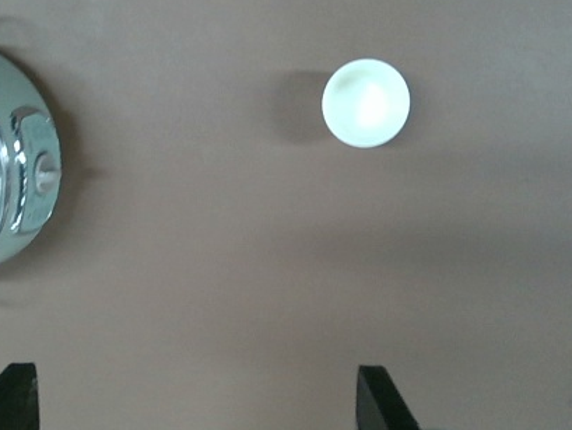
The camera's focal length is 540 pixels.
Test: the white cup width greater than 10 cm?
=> no
